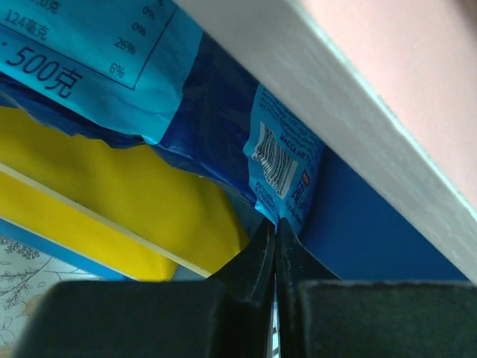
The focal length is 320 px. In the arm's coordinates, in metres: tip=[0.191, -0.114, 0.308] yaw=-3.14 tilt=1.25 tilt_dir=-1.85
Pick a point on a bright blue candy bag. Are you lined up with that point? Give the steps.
Bright blue candy bag: pixel (121, 61)
Going straight down, the gripper lands at: (275, 222)
Gap right in the image: about -0.077 m
Gap up in the image: about 0.038 m
Image right, in the arm's axes = (cos(yaw), sin(yaw)) = (cos(-3.14), sin(-3.14)) = (-1.000, -0.002)
Image up, in the arm's axes = (-sin(yaw), cos(yaw)) = (0.002, -1.000)
Move = gap right * image right + gap up * image up = -0.077 * (-1.000, -0.002) + 0.038 * (0.002, -1.000) = (0.077, -0.038) m
Goal = tip + move = (0.191, -0.114) + (0.077, -0.038) = (0.268, -0.152) m
Distance to move = sqrt(0.077^2 + (-0.038)^2) = 0.086 m
Lined up (within 0.02 m)? 0.086 >= 0.02, so no
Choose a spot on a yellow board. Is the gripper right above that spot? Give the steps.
Yellow board: pixel (150, 201)
Going straight down, the gripper lands at: (275, 222)
Gap right in the image: about -0.048 m
Gap up in the image: about 0.009 m
Image right, in the arm's axes = (cos(yaw), sin(yaw)) = (cos(-3.14), sin(-3.14)) = (-1.000, -0.002)
Image up, in the arm's axes = (-sin(yaw), cos(yaw)) = (0.002, -1.000)
Move = gap right * image right + gap up * image up = -0.048 * (-1.000, -0.002) + 0.009 * (0.002, -1.000) = (0.048, -0.009) m
Goal = tip + move = (0.191, -0.114) + (0.048, -0.009) = (0.239, -0.123) m
Distance to move = sqrt(0.048^2 + (-0.009)^2) = 0.049 m
Lined up (within 0.02 m)? 0.049 >= 0.02, so no
